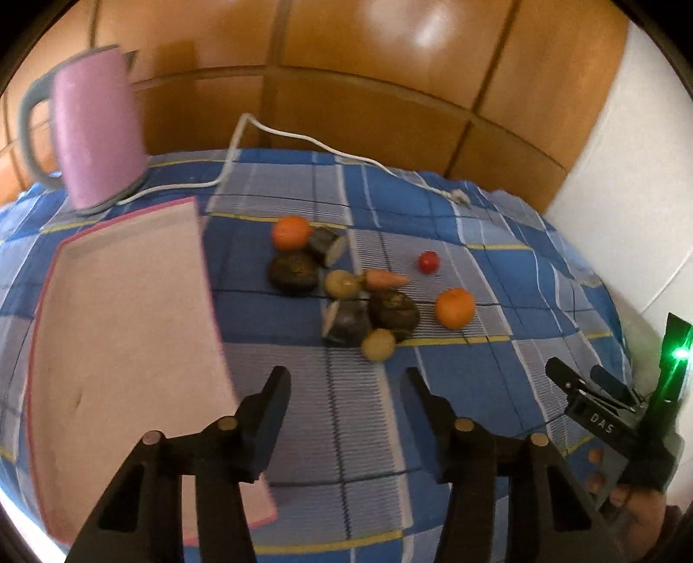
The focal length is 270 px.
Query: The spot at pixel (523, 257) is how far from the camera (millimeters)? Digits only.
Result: 340
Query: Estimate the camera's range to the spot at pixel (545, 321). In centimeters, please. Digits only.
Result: 29.3
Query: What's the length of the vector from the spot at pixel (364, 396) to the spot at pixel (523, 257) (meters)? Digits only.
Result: 0.334
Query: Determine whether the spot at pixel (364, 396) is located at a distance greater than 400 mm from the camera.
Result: no
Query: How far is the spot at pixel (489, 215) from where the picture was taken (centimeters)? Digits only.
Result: 43.8
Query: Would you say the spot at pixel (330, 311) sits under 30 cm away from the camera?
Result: yes
